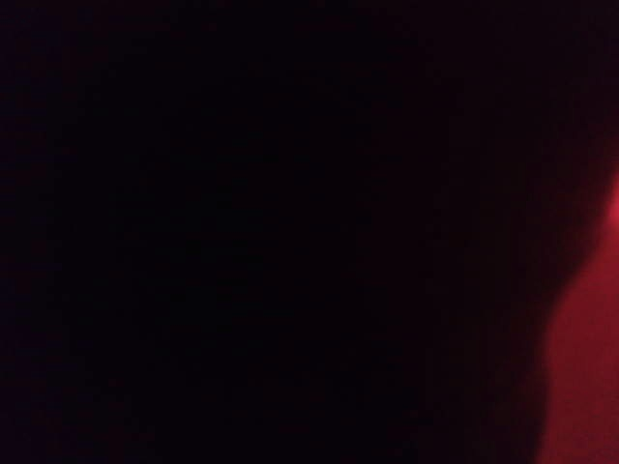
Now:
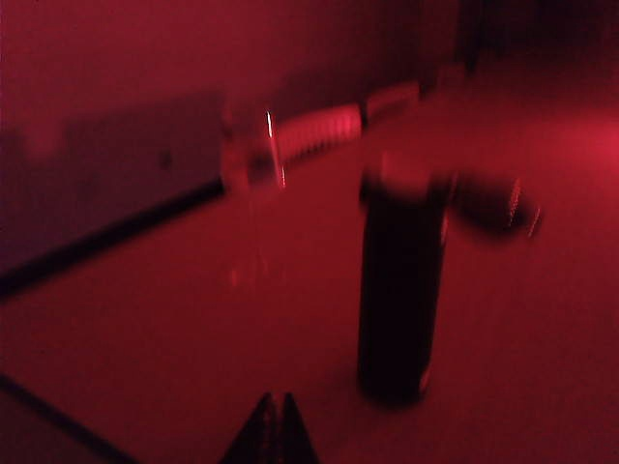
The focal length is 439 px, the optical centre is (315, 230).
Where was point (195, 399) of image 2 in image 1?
out of view
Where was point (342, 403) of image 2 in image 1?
out of view
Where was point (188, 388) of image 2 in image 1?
out of view
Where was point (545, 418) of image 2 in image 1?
out of view
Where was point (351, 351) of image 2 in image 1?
out of view
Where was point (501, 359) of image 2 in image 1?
out of view
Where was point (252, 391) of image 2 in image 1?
out of view
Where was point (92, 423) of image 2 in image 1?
out of view
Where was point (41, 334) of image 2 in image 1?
out of view
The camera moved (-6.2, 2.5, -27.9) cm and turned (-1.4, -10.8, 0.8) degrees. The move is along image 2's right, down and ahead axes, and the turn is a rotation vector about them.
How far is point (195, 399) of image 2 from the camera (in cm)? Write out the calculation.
Match in image 1: out of view, so can't triangulate
Depth by eye ≈ 40.9 cm
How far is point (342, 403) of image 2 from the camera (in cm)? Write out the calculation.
Match in image 1: out of view, so can't triangulate
Depth by eye ≈ 39.2 cm
